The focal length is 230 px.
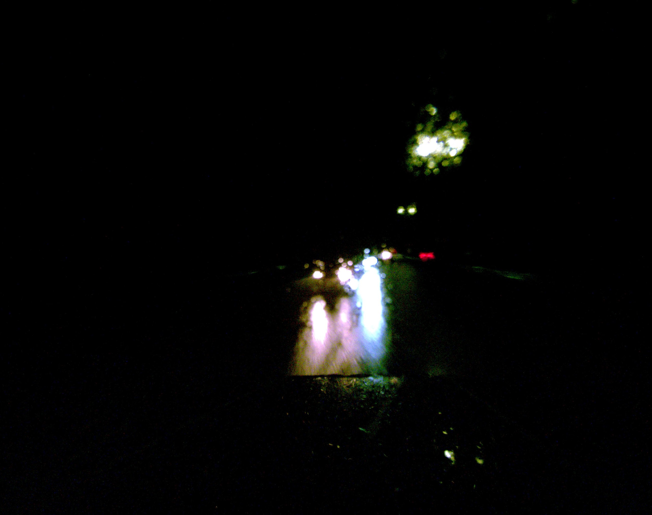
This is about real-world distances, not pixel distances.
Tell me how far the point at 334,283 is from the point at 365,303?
7.06 ft

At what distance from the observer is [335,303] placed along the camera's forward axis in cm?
988

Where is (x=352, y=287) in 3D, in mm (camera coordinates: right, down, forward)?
(1092, 1203, 10105)

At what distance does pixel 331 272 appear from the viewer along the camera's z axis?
10062mm

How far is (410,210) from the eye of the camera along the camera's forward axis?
46975 mm

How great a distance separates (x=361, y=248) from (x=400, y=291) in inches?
2214

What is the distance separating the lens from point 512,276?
308 inches

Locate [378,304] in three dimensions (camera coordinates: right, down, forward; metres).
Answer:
(1.67, 1.43, 7.40)

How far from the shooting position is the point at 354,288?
10.8 metres

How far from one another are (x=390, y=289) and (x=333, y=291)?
256cm

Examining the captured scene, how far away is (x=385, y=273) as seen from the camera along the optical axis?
18.4 metres

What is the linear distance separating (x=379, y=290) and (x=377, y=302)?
250cm

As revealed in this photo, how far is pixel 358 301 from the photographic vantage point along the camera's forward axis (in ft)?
26.5

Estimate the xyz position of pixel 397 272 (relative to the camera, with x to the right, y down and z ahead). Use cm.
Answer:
(566, 101, 1850)

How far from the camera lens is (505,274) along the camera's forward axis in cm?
822

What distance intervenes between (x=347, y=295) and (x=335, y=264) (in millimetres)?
1445

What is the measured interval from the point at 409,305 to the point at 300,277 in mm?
11272

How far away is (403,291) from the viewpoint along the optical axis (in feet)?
31.3
